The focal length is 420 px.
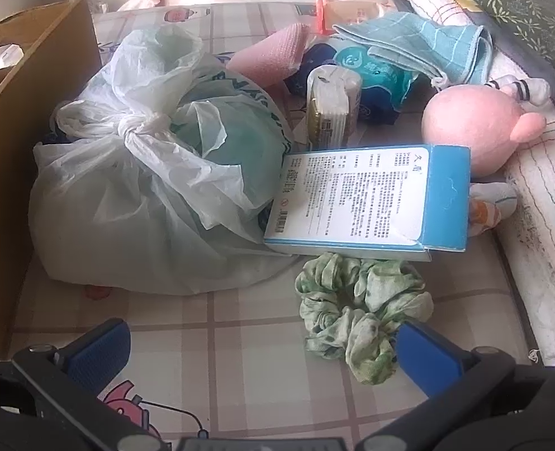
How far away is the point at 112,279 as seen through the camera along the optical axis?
0.259m

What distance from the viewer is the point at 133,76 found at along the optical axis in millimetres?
269

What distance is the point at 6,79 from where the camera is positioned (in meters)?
0.258

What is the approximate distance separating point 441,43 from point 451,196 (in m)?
0.287

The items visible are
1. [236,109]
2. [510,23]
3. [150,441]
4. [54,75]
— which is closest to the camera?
[150,441]

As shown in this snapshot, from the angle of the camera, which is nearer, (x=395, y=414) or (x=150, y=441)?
(x=150, y=441)

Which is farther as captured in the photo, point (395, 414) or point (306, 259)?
point (306, 259)

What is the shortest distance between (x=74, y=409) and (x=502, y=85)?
0.402 metres

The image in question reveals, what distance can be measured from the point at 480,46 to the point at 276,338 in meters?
0.373

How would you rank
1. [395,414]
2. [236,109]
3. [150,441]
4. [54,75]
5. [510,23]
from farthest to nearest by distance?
[510,23]
[54,75]
[236,109]
[395,414]
[150,441]

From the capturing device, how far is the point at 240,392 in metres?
0.232

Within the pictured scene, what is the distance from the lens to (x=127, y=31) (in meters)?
0.586

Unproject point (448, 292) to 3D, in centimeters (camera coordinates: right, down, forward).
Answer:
(12.0, 4.6, 27.5)

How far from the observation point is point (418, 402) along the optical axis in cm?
22.6

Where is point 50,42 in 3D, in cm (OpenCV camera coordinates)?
(-20.6, -16.8, 31.5)

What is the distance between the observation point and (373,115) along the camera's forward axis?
0.385 m

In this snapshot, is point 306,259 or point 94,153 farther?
point 306,259

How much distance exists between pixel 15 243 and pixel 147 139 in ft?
0.436

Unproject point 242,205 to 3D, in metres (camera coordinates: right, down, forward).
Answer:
(-0.021, -0.012, 0.255)

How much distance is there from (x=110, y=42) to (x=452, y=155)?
0.537m

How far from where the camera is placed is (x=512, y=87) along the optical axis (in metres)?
0.306

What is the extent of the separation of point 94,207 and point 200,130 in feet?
0.273

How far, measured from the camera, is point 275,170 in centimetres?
28.4
